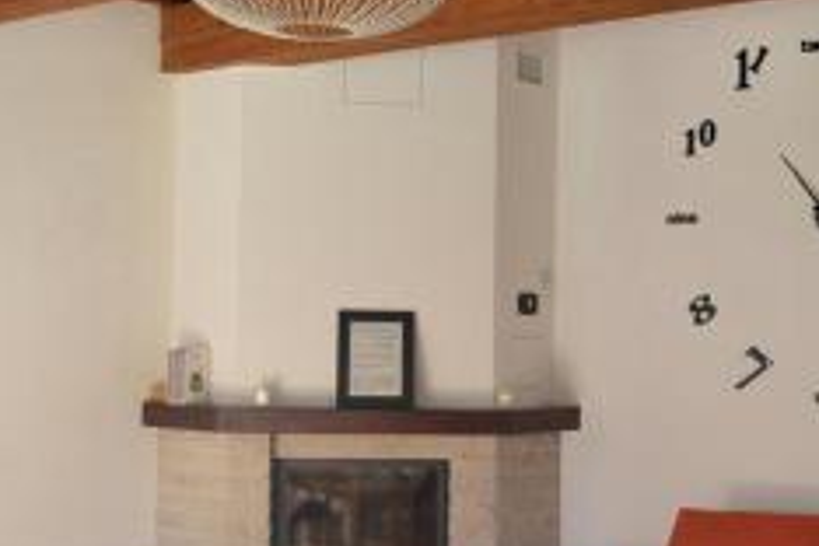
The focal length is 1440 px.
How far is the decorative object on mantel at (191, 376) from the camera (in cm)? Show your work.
Opposite edges: (188, 341), (188, 403)
Actual size ≈ 23.9 cm
Size in the image = 403 - 341 = 62 px
Distance from the camera = focal length · actual size / size in the image = 1440 · 23.9 / 62 = 555.1 cm
